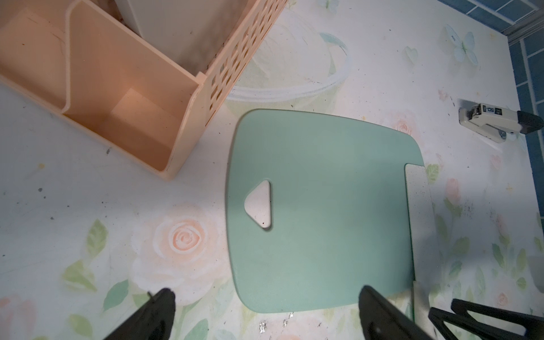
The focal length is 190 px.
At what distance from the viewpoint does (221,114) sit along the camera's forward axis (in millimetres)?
233

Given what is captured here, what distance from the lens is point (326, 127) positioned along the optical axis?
0.280 meters

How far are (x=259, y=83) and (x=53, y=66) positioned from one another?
0.638 ft

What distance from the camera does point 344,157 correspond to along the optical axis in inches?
11.14

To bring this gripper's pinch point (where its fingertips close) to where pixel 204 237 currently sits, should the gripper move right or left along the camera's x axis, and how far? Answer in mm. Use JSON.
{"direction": "left", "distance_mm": 69}

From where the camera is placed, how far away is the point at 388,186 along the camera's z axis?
0.997ft

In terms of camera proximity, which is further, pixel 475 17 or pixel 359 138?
pixel 475 17

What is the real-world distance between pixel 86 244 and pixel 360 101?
38.5 cm

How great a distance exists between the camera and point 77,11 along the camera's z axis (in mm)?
117

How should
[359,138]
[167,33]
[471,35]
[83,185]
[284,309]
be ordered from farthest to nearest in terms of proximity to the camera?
[471,35], [359,138], [284,309], [83,185], [167,33]

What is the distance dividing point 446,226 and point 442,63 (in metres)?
0.314

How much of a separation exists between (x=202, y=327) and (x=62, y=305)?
124 mm

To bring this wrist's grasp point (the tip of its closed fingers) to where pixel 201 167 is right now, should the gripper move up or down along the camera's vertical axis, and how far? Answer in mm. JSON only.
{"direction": "up", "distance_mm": 59}

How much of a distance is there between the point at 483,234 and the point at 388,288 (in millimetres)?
263

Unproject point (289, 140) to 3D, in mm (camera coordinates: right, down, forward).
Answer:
(30, -45, 257)

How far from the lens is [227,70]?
0.175 m

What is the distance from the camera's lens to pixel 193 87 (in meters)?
0.136

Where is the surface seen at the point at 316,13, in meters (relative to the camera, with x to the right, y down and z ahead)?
(0.078, -0.242, 0.302)

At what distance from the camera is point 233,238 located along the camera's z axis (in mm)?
219

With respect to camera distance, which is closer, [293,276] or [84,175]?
[84,175]

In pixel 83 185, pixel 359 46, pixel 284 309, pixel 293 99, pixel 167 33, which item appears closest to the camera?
pixel 167 33

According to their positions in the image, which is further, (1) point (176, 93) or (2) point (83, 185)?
(2) point (83, 185)

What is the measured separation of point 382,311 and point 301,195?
0.180m

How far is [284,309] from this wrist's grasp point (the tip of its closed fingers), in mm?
167

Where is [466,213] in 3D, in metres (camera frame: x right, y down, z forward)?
(0.378, 0.066, 0.361)

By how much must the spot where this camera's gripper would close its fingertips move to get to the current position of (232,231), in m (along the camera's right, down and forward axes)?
(-0.041, 0.009, 0.125)

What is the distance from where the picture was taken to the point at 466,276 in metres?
0.340
